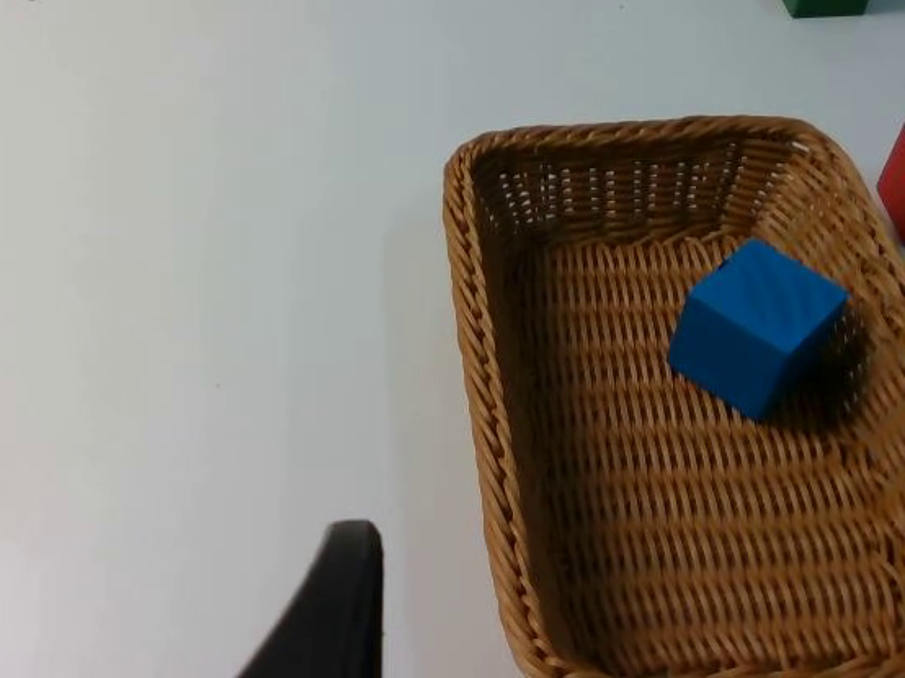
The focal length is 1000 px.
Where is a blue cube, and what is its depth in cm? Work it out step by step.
Position in the image: (758, 319)
Edge pixels: (710, 390), (795, 260)
Size in pixels = √((795 − 710)² + (390 − 260)²) = 155 px
Physical size ≈ 6.9 cm
Depth = focal length × physical size ÷ size in pixels = 1000 × 6.9 ÷ 155 = 44.5 cm
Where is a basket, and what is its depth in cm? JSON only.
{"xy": [673, 538], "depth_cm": 42.4}
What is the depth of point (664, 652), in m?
0.388
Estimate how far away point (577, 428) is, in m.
0.463
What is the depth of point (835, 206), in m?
0.483
